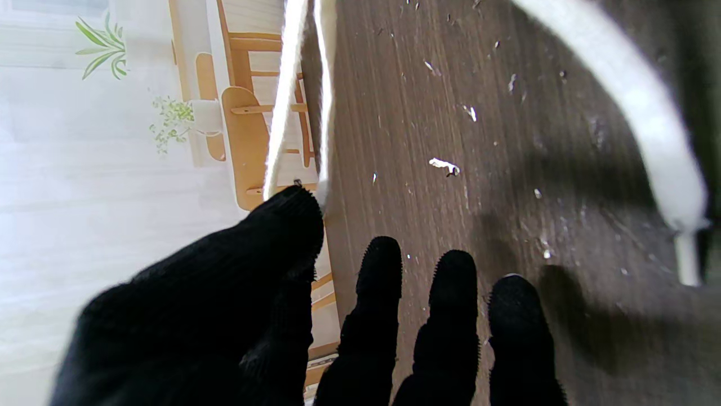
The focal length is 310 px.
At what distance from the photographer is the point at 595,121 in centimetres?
9.8

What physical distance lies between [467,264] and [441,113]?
0.091 m

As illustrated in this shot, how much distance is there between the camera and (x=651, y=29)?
81 mm

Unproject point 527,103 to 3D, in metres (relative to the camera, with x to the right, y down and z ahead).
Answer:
(0.070, -0.045, 0.121)

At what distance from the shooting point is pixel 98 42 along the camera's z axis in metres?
0.355

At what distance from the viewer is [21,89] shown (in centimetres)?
33.3

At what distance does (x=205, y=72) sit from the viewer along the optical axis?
15.57 inches

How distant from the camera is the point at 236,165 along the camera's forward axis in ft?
1.334

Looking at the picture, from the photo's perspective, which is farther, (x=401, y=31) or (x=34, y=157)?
(x=34, y=157)

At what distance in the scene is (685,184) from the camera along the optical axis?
80 millimetres

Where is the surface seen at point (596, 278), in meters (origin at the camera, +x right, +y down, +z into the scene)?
(0.086, 0.021, 0.106)

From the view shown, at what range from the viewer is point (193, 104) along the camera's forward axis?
0.391m

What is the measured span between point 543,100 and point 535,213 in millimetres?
44

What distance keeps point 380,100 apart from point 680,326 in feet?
0.672

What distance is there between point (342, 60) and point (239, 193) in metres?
0.216

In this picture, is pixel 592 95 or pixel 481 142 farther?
pixel 481 142

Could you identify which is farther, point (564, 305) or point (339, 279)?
point (339, 279)
